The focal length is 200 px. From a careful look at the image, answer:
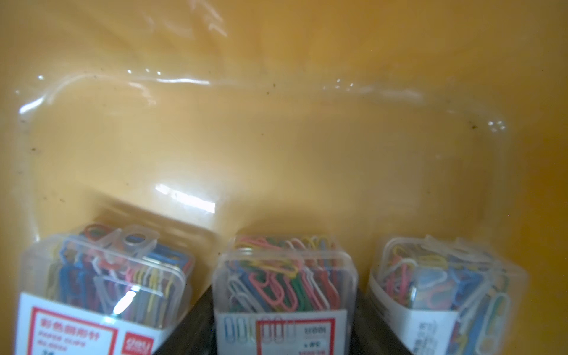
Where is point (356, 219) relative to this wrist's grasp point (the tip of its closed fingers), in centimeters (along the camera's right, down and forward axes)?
(3.5, -3.1, 0.1)

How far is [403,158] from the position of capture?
0.301 feet

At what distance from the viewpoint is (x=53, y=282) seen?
0.230 ft

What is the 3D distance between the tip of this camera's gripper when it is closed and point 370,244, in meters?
0.047

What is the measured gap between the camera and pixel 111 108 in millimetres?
81

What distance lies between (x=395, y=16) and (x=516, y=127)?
77 mm

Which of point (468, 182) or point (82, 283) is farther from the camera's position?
point (468, 182)

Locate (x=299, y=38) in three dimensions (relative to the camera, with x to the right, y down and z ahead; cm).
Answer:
(0.7, -5.2, 8.1)

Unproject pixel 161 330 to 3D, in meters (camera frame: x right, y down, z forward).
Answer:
(-0.045, 0.054, 0.074)

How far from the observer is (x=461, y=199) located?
0.318 ft

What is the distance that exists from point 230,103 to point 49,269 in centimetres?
8.6

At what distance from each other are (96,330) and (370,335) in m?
0.096

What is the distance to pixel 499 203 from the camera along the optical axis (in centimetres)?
9.9

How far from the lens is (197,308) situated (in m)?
0.074

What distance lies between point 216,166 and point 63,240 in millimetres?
62

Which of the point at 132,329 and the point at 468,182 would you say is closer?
the point at 132,329

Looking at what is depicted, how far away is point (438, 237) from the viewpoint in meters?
0.099

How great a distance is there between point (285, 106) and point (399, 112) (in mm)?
51

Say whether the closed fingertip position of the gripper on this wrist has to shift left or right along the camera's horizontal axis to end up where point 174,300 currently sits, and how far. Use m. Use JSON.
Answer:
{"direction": "left", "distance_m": 0.043}

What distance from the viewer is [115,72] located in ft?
0.257

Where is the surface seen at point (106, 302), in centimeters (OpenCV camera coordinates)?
(-6.4, 4.3, 7.2)

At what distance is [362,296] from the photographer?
79 millimetres

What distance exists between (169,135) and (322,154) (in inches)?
2.62
